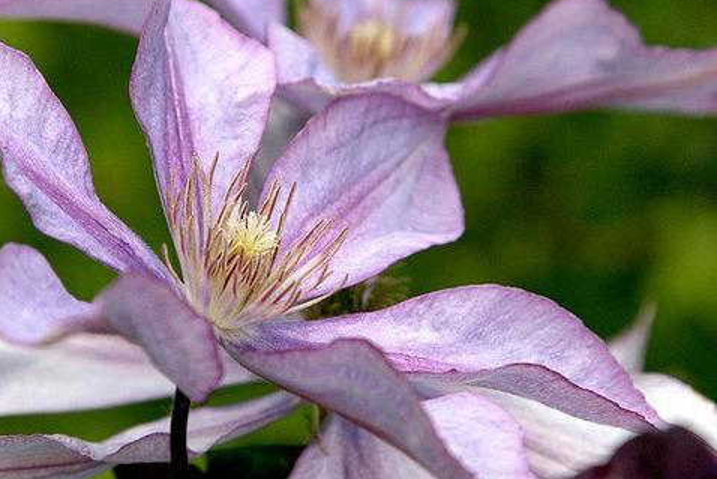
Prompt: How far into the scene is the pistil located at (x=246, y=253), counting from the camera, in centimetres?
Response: It's 33.4 centimetres away.

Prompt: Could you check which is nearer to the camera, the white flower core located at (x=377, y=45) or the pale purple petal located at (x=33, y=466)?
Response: The pale purple petal, it seems.

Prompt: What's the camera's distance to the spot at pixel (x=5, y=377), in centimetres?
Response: It's roughly 34.8 centimetres from the lens.

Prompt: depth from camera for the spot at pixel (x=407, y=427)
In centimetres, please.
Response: That's 27.0 centimetres.

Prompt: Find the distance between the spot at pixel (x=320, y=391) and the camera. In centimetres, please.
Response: Depth: 27.9 centimetres.

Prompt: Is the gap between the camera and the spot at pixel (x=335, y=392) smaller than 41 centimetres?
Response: Yes.

